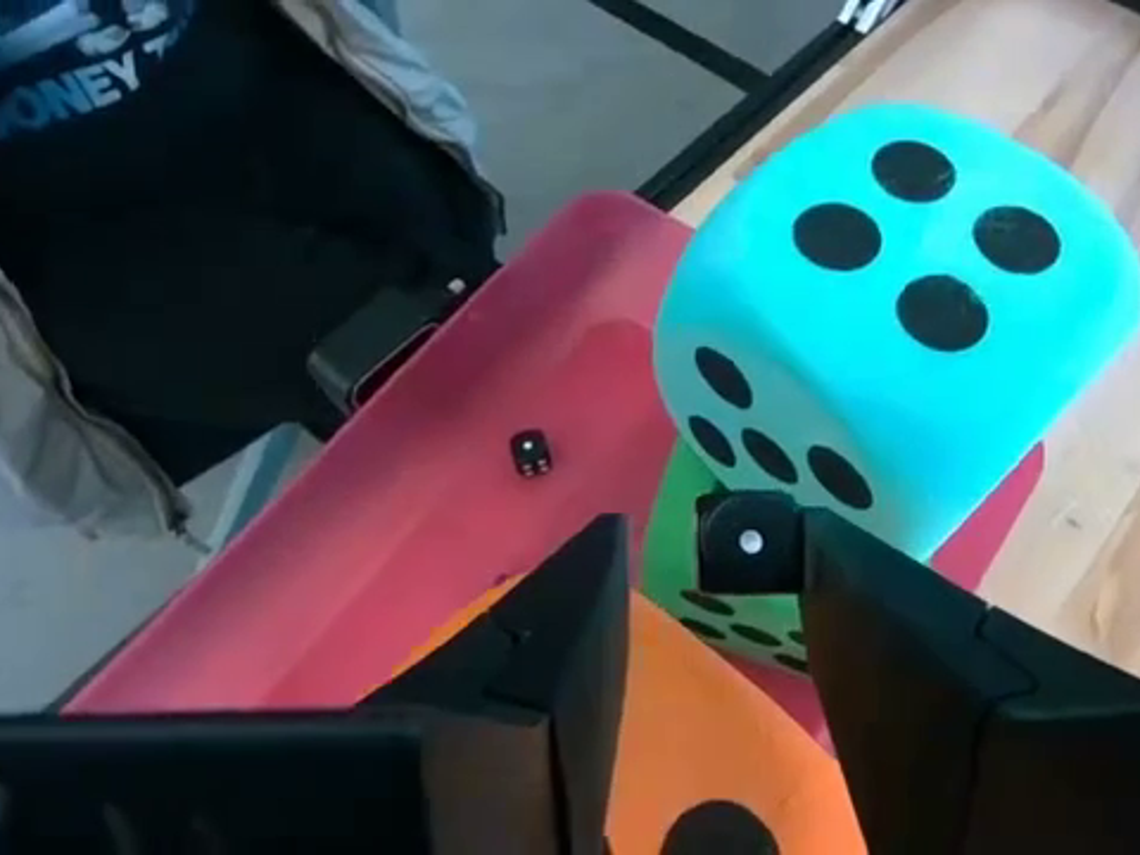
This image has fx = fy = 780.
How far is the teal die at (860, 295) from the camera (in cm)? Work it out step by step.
Actual size ≈ 7.6 cm
Endpoints: (738, 187), (1029, 446)
Size in the image = √((1029 - 738)² + (446 - 187)²) = 390 px
Depth = focal length × actual size / size in the image = 780 × 7.6 / 390 = 15.2 cm
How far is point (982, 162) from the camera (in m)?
0.162
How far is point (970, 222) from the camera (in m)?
0.155
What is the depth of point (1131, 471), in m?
0.301
